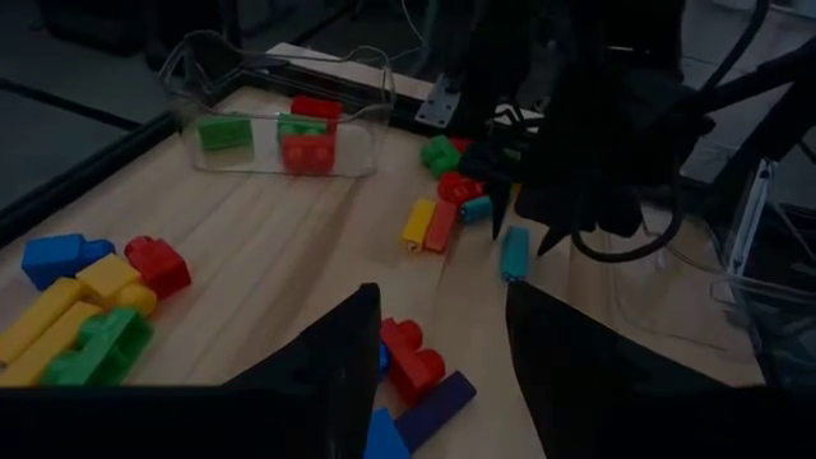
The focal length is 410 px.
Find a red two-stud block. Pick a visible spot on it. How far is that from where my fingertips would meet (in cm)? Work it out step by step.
Where the fingertips would meet: pixel (449, 305), depth ≈ 11.0 cm
Red two-stud block: pixel (307, 148), depth ≈ 50.9 cm
Forward = object depth - fingertip depth = 50.9 - 11.0 = 39.9 cm
Right of the fingertips ≈ -13.7 cm
Down from the fingertips ≈ -12.4 cm
Distance = √(forward² + right² + down²) = √(39.9² + (-13.7)² + (-12.4)²) = 44.0 cm
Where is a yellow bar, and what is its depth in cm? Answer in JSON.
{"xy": [23, 374], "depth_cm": 28.8}
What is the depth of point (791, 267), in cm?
53.8
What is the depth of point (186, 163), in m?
0.50
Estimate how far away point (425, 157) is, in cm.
56.4
